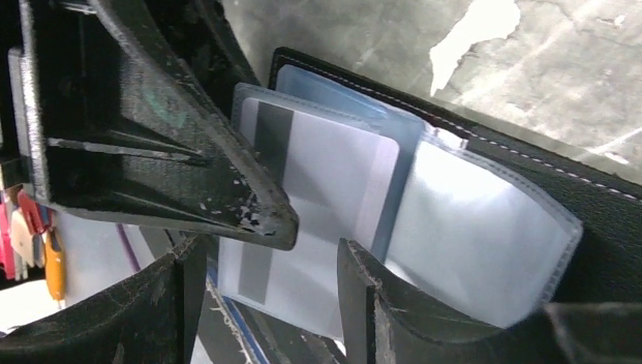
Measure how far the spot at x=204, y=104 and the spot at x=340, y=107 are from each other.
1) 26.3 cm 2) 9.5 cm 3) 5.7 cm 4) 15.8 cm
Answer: 3
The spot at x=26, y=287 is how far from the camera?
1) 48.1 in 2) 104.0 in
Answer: 1
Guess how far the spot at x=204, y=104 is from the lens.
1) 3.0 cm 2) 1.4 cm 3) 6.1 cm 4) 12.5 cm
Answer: 4
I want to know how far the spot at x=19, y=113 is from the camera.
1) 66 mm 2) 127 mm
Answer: 2
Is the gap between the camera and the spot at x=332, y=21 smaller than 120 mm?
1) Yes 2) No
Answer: 2
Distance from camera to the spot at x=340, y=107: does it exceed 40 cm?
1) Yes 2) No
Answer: 2
